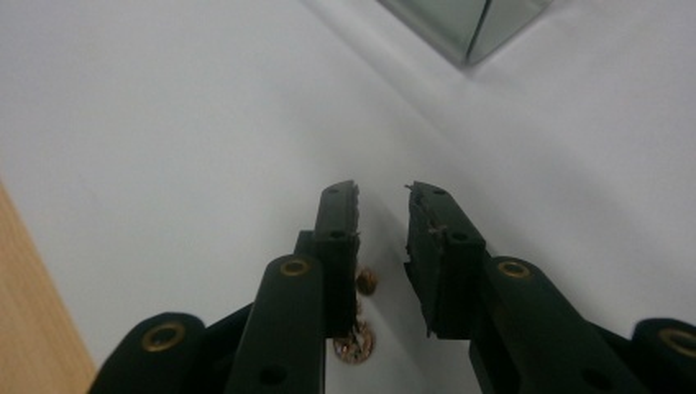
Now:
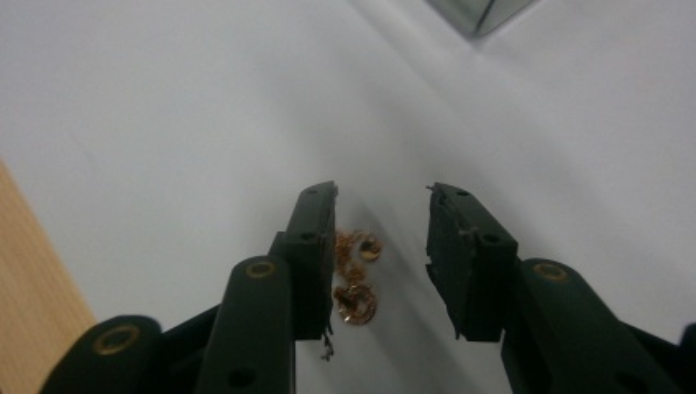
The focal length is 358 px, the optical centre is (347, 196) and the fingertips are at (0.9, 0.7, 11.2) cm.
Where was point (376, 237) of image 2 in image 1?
[371, 271]
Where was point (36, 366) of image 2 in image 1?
out of view
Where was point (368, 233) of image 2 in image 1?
[364, 266]
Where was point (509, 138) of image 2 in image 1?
[507, 163]
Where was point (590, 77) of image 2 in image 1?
[587, 99]
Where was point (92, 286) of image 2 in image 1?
[92, 326]
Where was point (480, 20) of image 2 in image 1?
[468, 49]
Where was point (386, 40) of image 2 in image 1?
[378, 73]
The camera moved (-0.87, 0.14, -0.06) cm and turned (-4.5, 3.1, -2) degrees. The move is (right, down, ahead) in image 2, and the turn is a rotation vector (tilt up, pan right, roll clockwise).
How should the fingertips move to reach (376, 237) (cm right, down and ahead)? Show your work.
In image 1: (371, 271)
Lens distortion: small
Without the rotation = (371, 271) rotated by (4.5, -3.1, 2) degrees = (349, 242)
Parallax in x = 349 - 376 = -27 px
Pixels from centre = 349 - 347 = 2 px
Depth = (focal length · move right - pixels from centre · move ahead) / parallax = (358 · (-0.87) - 2 · (-0.06)) / (-27) = (-311.46 - (-0.12)) / (-27) = -311.34 / (-27) = 11.5 cm
Right of the camera = (x - centre x) · depth / focal length = (376 - 347) · 11.5 / 358 = 0.9 cm
Down from the camera = (y - centre y) · depth / focal length = (237 - 196) · 11.5 / 358 = 1.3 cm
From the fingertips = (right, down, depth) - fingertips = (0.9, 1.3, 11.5) - (0.9, 0.7, 11.2) = (0.0, 0.6, 0.3) cm
Would closing now pinch that exact spot? yes
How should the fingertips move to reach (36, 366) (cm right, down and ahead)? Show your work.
In image 1: out of view, so can't triangulate
Depth by eye ≈ 12.9 cm
Right of the camera = (x - centre x) · depth / focal length = (36 - 347) · 12.9 / 358 = -11.2 cm
Down from the camera = (y - centre y) · depth / focal length = (366 - 196) · 12.9 / 358 = 6.1 cm
From the fingertips = (right, down, depth) - fingertips = (-11.2, 6.1, 12.9) - (0.9, 0.7, 11.2) = (-12.1, 5.4, 1.7) cm
Would closing now pinch that exact spot? no
